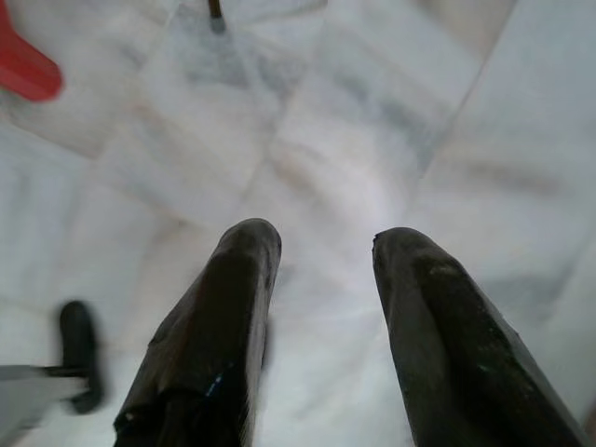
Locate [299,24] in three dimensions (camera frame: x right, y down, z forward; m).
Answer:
(0.003, -0.372, 0.720)

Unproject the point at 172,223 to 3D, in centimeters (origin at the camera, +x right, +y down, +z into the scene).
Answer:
(-23.5, 1.2, 69.9)

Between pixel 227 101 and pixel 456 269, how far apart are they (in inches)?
27.25

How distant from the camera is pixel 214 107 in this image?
0.709 m

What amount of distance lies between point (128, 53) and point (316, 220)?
1.590 feet

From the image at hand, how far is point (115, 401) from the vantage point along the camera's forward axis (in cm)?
68.9

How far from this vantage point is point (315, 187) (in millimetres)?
710

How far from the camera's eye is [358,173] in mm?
714

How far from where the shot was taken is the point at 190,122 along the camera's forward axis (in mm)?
707

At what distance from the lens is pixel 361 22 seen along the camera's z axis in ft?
2.376

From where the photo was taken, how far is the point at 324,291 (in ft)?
2.307

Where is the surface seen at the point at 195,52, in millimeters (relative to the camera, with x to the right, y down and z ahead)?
(-197, -315, 712)

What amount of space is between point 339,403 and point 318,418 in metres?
0.049

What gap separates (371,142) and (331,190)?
0.395 ft

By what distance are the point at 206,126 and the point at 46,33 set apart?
1.294 feet

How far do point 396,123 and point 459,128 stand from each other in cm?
12.8

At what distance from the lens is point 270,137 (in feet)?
2.331

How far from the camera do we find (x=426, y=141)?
0.723m
